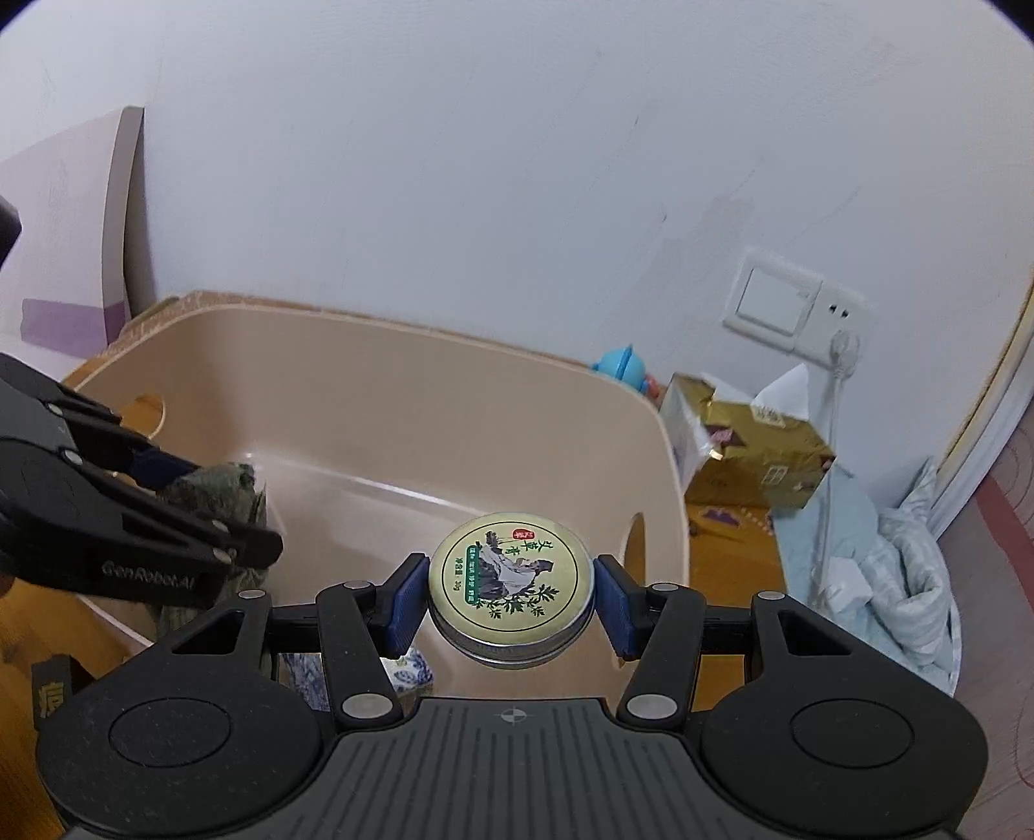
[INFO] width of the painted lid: 4 centimetres
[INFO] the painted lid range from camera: 13 centimetres
